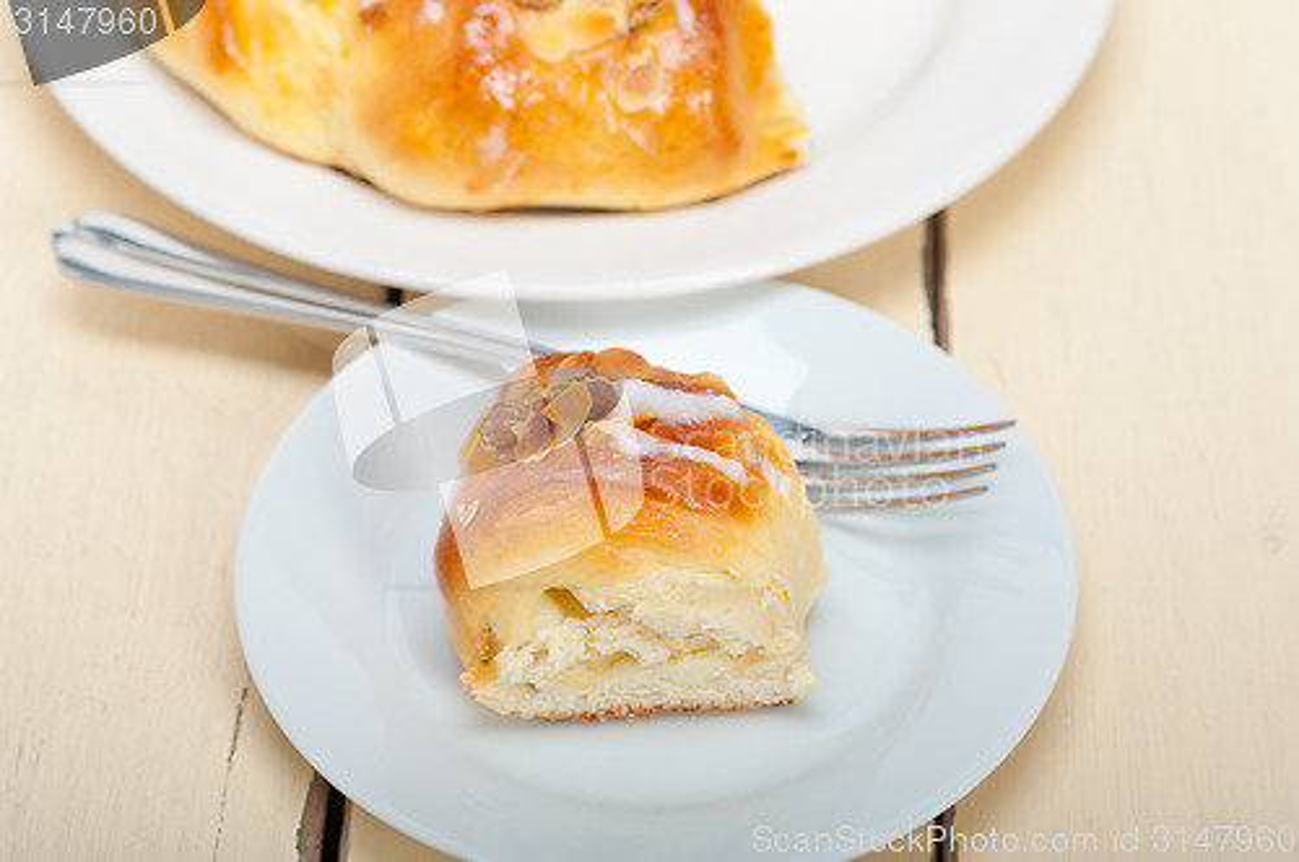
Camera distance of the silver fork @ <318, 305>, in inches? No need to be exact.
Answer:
approximately 17 inches
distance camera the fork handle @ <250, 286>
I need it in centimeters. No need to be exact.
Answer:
approximately 44 centimeters
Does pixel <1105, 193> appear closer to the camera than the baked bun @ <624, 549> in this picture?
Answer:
no
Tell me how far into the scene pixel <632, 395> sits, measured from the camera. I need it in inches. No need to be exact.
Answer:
approximately 15 inches
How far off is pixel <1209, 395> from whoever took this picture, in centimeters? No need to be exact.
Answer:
approximately 46 centimeters
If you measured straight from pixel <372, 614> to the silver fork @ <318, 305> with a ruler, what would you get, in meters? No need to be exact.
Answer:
approximately 0.07 meters
